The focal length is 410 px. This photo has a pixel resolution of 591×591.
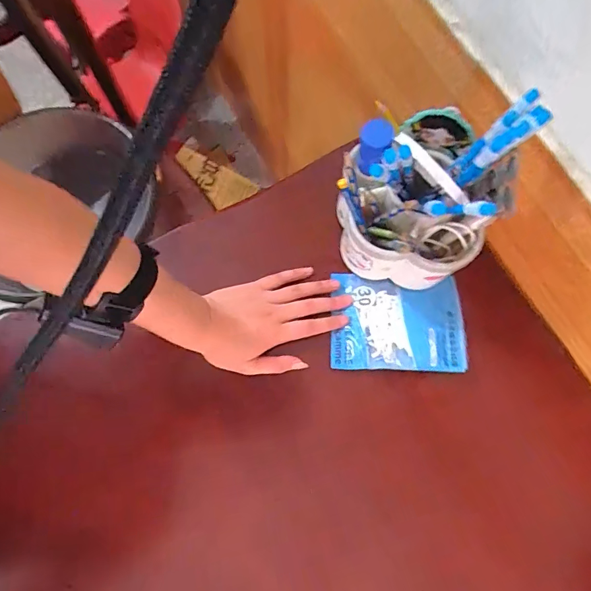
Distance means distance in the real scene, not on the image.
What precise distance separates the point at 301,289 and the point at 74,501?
1.119 ft

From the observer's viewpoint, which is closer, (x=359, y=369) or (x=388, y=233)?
(x=388, y=233)

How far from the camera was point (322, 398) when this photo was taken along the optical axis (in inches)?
18.19

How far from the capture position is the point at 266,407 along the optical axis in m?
0.467

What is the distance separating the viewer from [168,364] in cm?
43.0

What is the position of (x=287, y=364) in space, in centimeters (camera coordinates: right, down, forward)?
(-0.9, 7.5, 44.6)

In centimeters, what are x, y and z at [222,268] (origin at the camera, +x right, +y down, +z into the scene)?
(-14.8, -5.6, 83.5)

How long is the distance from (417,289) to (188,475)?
1.120 feet

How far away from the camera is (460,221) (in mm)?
392

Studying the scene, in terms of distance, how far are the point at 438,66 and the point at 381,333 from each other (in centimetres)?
27.8

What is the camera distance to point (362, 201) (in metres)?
0.400

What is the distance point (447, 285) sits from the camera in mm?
467

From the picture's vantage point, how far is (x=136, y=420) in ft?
1.484

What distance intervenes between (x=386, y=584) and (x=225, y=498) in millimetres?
207

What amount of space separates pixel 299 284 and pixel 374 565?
336mm

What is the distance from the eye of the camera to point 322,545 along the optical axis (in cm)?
48.6

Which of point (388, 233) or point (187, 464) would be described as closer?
point (388, 233)

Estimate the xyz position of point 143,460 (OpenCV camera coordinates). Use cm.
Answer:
(-17.2, 18.7, 46.6)

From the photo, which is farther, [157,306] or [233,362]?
[233,362]

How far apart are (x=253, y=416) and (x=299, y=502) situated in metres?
0.122

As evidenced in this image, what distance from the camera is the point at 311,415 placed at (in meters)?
0.470
